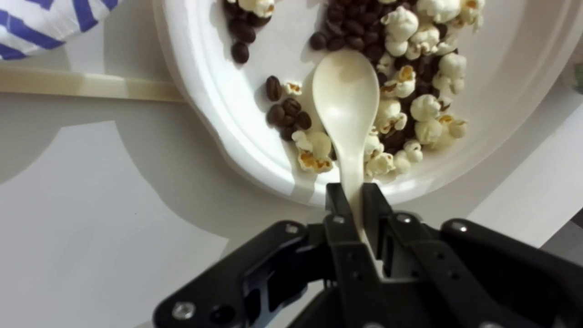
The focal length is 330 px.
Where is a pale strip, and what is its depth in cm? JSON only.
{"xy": [21, 81], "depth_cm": 14.1}
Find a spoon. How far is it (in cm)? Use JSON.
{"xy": [345, 87], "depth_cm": 17.7}
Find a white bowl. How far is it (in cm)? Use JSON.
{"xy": [519, 50], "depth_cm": 19.9}
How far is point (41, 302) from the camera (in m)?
0.21
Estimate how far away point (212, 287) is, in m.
0.09
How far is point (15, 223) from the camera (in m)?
0.18
